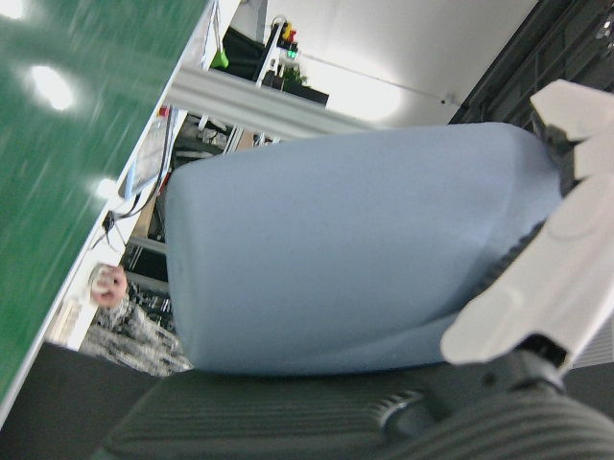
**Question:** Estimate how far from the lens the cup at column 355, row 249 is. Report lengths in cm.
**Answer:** 9.9 cm

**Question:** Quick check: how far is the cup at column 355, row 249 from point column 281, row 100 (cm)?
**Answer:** 53.7 cm

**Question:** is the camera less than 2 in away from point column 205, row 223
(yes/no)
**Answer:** no

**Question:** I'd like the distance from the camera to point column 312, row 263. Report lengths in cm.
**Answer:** 9.8 cm

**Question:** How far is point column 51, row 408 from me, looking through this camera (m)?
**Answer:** 0.529 m

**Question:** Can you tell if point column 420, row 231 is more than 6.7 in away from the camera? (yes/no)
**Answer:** no

